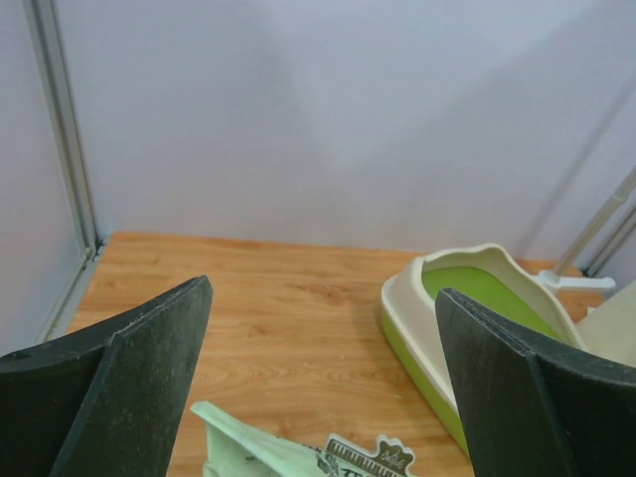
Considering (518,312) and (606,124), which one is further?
(606,124)

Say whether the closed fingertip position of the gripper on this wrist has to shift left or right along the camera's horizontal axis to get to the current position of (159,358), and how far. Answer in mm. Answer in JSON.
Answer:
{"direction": "left", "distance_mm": 44}

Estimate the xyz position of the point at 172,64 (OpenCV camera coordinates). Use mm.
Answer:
(-237, -278, 600)

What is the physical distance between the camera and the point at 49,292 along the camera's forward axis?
632mm

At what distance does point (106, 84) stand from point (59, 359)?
67.0 centimetres

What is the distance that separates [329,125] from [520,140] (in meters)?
0.386

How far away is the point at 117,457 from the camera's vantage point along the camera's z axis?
8.5cm

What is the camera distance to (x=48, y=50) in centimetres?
55.4

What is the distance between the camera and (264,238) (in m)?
0.840

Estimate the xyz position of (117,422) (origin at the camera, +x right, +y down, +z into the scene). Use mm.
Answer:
(-45, 40, 84)

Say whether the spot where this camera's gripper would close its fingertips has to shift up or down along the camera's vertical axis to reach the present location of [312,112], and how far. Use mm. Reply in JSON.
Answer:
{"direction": "up", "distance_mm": 244}

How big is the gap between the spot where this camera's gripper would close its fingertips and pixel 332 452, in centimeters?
36.8

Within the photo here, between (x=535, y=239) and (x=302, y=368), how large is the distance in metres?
0.680

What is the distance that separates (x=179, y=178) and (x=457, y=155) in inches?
21.28

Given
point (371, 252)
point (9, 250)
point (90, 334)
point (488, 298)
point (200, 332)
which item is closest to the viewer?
point (90, 334)

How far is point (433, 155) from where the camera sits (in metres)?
0.762

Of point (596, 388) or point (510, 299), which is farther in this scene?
point (510, 299)

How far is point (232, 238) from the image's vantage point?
0.825 m

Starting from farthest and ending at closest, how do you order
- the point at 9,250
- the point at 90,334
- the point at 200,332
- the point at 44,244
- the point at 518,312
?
1. the point at 518,312
2. the point at 44,244
3. the point at 9,250
4. the point at 200,332
5. the point at 90,334

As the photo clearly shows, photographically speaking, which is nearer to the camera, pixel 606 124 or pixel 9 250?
pixel 9 250

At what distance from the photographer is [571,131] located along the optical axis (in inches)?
30.21

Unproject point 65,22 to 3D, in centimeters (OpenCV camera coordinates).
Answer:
(-37.1, -31.5, 54.9)

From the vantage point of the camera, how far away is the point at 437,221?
0.871m

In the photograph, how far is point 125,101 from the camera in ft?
2.056

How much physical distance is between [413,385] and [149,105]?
2.062 feet

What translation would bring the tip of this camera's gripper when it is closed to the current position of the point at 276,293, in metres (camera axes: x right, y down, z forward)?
(-0.088, 0.078, 0.578)

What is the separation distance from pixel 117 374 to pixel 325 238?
781 mm
